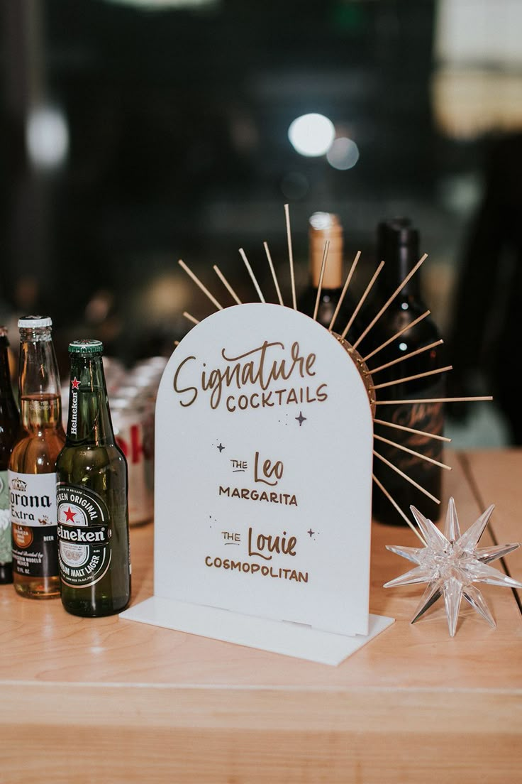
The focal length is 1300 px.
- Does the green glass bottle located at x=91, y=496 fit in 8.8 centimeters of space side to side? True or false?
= true
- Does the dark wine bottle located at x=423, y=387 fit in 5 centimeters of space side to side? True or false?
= false
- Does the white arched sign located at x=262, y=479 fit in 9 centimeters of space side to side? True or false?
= false
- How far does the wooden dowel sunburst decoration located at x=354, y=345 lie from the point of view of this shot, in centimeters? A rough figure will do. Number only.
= 113
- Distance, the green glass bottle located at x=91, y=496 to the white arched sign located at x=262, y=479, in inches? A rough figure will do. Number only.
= 6
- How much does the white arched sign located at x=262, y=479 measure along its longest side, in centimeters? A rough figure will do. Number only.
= 28
